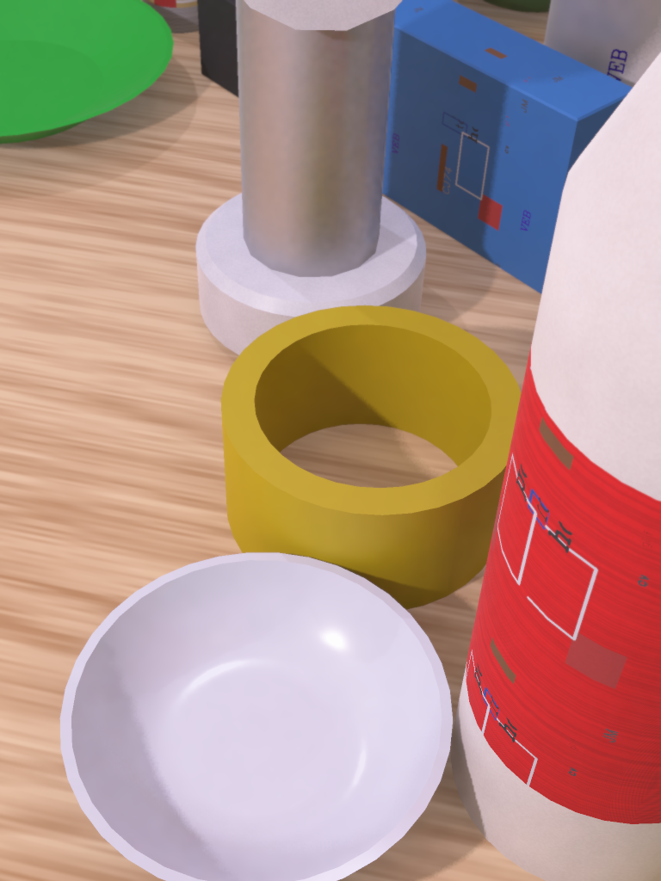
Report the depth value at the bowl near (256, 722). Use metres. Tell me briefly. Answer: Estimated at 0.328 meters.
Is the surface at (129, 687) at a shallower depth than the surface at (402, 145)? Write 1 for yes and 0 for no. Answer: 1
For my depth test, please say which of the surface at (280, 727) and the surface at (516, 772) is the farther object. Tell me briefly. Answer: Farther: the surface at (280, 727)
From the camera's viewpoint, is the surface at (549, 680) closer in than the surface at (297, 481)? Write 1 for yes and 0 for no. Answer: 1
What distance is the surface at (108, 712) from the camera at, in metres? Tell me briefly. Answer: About 0.318 meters from the camera.
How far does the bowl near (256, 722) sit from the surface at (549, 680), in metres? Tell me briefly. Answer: Around 0.111 meters.
